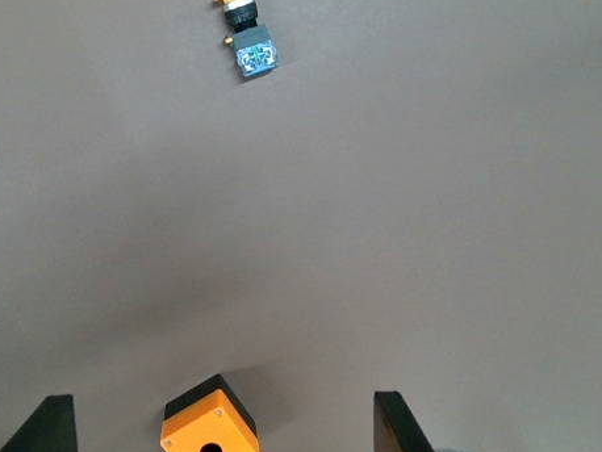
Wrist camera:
Question: Tell me if the surface at 527,308 is beyond 1400 mm from the camera.
Answer: no

Question: Could you figure out which of the surface at 592,153 and the surface at 178,116 is farther away?
Answer: the surface at 592,153

Question: Is the surface at 351,65 less than 200 mm away from where the picture was taken?
Answer: no

Question: Which is further off, the surface at 182,326 or the surface at 46,432?
Answer: the surface at 182,326

Question: From this vantage point, how far off is the surface at 225,255 in mm?
Answer: 515 mm

Question: Measure the straight-line distance from the surface at 527,308 to the surface at 46,432. In mm, please.
Answer: 561 mm

